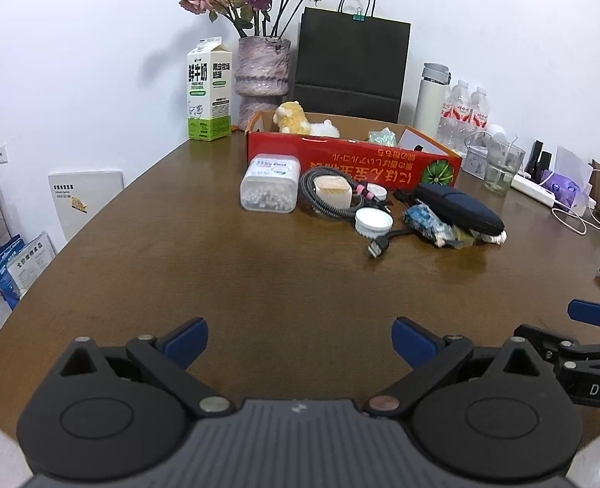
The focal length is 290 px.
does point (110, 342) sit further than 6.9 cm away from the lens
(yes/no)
yes
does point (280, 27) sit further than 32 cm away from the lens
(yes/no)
yes
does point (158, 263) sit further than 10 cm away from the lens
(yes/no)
yes
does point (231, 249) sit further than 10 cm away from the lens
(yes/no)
yes
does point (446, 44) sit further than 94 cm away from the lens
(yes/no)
no
